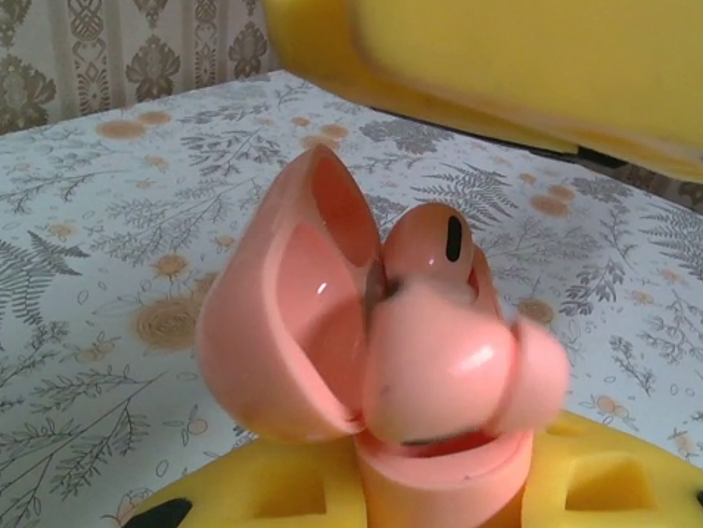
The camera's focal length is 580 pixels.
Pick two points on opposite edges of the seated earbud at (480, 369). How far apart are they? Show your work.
Physical span: about 2.1 cm
Opposite edges: (369, 356), (568, 380)
Span in the image = sqrt((568 - 369)^2 + (380 - 356)^2) = 200 px
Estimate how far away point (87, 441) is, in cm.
26.5
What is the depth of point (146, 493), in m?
0.25
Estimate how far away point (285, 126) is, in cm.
60.3
